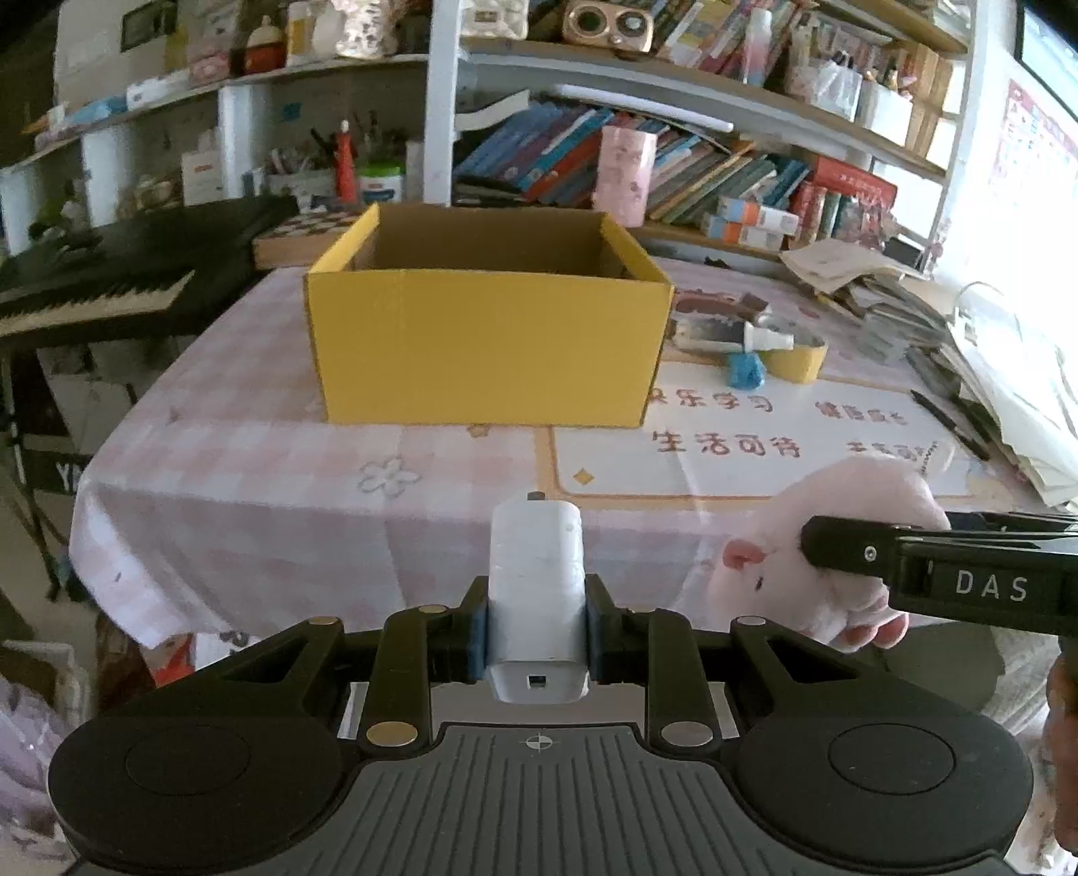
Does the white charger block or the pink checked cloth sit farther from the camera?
pink checked cloth
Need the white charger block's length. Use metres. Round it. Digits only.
0.06
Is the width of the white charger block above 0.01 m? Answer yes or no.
Yes
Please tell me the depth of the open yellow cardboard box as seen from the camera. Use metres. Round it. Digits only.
0.31
